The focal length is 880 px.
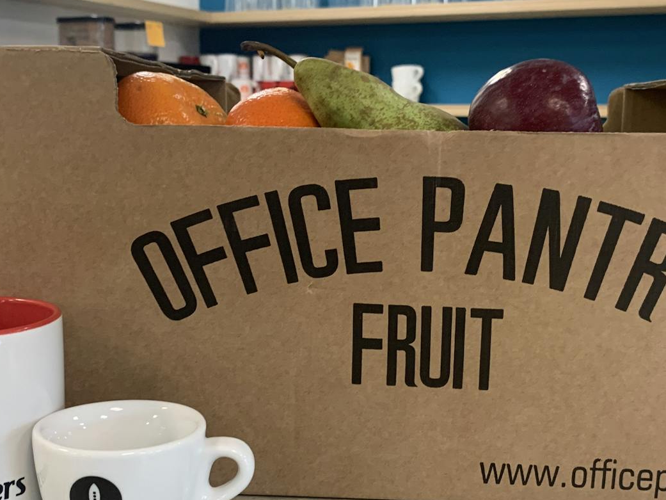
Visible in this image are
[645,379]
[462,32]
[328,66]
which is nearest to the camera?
[645,379]

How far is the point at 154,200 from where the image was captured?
0.55 m

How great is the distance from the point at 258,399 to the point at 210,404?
32 mm

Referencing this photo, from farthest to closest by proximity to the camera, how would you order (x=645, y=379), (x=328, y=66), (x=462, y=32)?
(x=462, y=32) → (x=328, y=66) → (x=645, y=379)

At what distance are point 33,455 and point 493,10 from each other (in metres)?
2.67

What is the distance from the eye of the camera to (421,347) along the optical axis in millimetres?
547

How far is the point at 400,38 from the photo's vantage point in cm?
333

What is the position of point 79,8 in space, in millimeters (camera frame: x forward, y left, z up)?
(2969, 842, 800)

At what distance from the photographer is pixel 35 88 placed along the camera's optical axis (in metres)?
0.55

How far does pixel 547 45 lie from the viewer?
123 inches

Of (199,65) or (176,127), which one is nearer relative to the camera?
(176,127)

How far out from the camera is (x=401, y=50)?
3333 mm

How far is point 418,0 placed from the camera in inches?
121

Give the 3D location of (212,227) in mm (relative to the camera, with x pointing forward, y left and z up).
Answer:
(550, 75, 14)

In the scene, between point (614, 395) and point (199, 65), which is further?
point (199, 65)

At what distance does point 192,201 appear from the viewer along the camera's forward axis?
548 mm

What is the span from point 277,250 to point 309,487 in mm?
152

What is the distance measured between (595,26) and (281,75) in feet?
3.76

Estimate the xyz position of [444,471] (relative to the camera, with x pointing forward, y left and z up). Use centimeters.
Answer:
(55, -7, -14)

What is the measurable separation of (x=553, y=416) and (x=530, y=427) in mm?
16

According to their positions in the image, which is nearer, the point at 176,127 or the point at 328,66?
the point at 176,127

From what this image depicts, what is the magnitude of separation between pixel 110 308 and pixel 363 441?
181mm

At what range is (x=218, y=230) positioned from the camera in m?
0.55
